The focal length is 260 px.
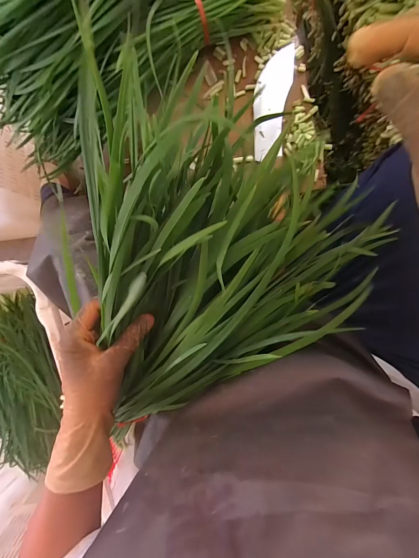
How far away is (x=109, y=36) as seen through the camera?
0.381m

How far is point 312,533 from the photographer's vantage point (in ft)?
0.502

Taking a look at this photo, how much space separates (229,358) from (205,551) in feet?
0.519

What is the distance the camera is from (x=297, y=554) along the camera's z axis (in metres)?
0.147

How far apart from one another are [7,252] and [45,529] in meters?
0.921

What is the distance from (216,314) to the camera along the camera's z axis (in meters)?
0.248

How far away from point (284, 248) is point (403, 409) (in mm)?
169

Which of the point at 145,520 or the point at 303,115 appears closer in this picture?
the point at 145,520

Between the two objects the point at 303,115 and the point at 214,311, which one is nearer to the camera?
the point at 214,311

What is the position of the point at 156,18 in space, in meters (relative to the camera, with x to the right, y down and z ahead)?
(-0.078, -0.383, 0.379)

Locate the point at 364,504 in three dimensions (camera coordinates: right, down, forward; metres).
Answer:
(0.095, 0.138, 0.158)

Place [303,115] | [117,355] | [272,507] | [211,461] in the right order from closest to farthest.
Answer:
[272,507]
[211,461]
[117,355]
[303,115]

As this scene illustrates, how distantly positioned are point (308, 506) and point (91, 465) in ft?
0.669

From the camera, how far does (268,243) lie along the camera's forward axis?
0.226m

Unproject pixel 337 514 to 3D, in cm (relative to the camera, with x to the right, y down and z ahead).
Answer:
(7.8, 14.4, 15.8)

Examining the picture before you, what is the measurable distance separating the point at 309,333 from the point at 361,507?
0.155 m

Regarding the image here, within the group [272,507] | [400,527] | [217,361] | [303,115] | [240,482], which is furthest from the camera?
[303,115]

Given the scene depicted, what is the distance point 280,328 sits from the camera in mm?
294

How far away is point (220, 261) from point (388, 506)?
190 millimetres

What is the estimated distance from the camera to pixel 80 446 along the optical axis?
24.5 centimetres

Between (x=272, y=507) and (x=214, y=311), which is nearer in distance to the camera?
(x=272, y=507)

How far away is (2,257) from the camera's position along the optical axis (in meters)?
0.909

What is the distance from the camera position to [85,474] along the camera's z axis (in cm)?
25.4
